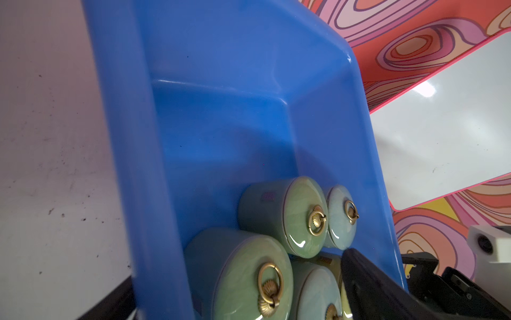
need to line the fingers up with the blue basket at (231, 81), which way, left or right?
Left
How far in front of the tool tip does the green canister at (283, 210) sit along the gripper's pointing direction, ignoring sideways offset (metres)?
0.070 meters
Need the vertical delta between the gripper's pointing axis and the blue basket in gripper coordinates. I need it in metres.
0.065 meters up
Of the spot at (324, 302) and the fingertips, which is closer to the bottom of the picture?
The spot at (324, 302)
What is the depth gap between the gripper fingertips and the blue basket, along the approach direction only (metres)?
0.186 meters
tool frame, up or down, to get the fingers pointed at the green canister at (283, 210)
Down
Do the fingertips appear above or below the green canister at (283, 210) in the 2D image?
Below
